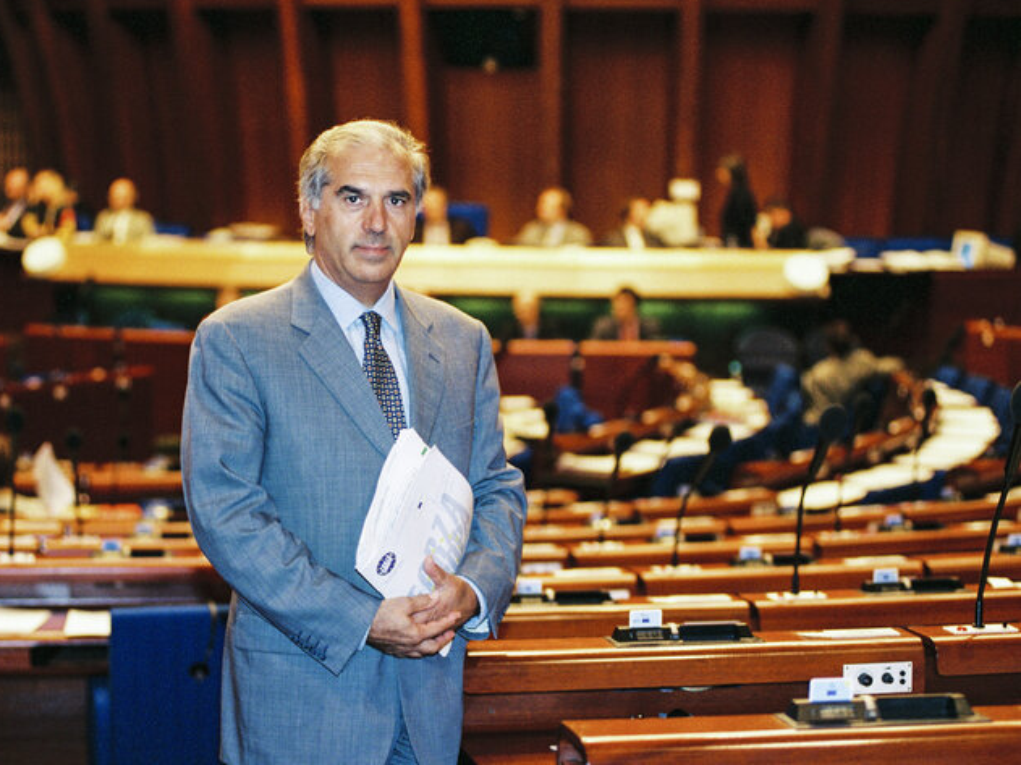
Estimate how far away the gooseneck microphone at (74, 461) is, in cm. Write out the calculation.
Edge pixels: (76, 428), (75, 534)
Actual size across the line of sight ≈ 33.9 cm
Size in pixels = √((76 - 75)² + (534 - 428)²) = 106 px
Focal length ≈ 1390 px
Distance = focal length × actual size / size in pixels = 1390 × 33.9 / 106 = 444.5 cm
